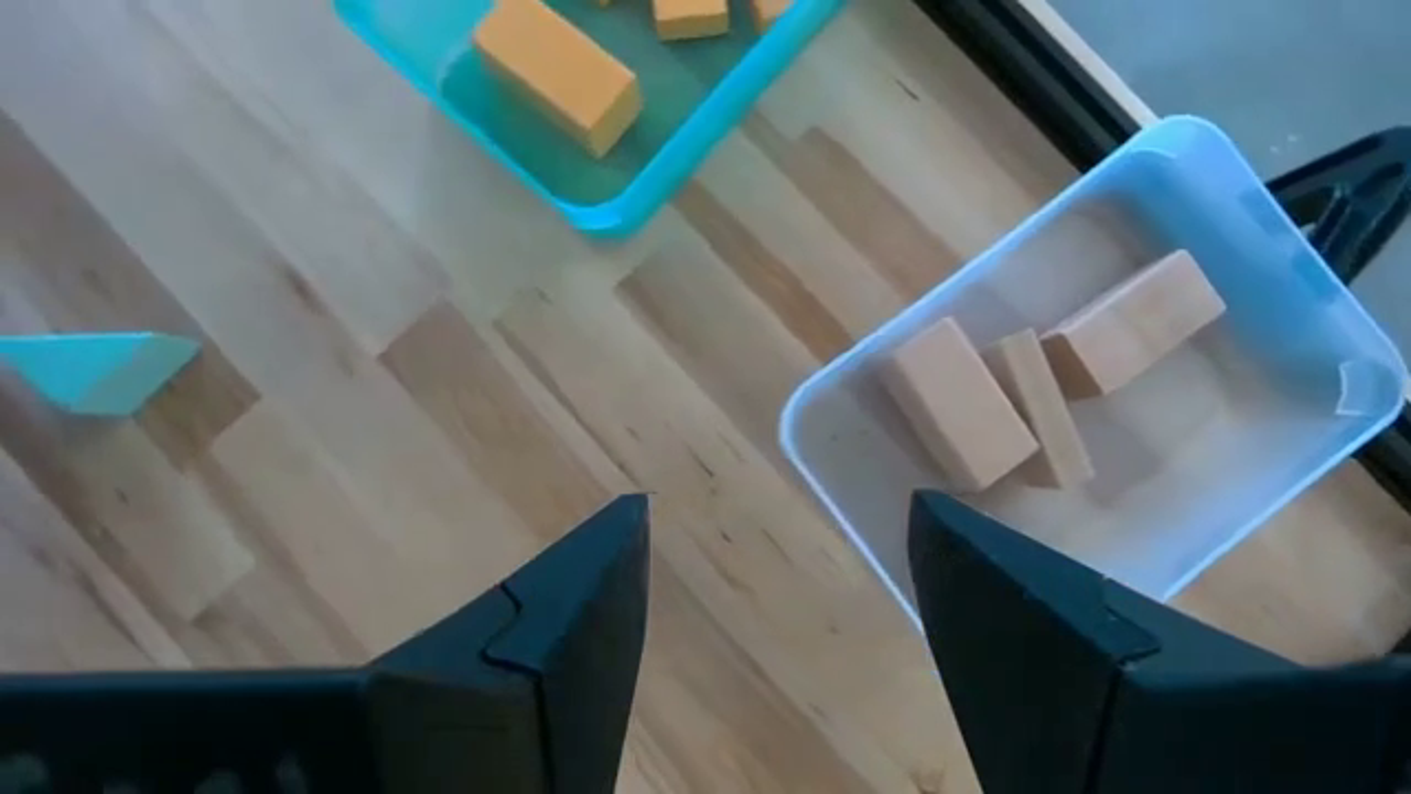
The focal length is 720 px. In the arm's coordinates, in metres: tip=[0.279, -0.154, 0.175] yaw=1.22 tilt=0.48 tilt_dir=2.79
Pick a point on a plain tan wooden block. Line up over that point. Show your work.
Plain tan wooden block: at (1162, 305)
Going straight down, the gripper lands at: (745, 496)
Offset right in the image ≈ 0.160 m
Offset up in the image ≈ 0.073 m
Image right, in the arm's axes = (cos(yaw), sin(yaw)) = (cos(1.22), sin(1.22)) = (0.344, 0.939)
Image up, in the arm's axes = (-sin(yaw), cos(yaw)) = (-0.939, 0.344)
Move = offset right × image right + offset up × image up = 0.160 × (0.344, 0.939) + 0.073 × (-0.939, 0.344) = (-0.014, 0.175) m
Goal = tip + move = (0.279, -0.154) + (-0.014, 0.175) = (0.265, 0.021) m
Length of the move = √((-0.014)² + 0.175²) = 0.176 m
Lined up already (within 0.02 m)? 0.176 ≥ 0.02, so no
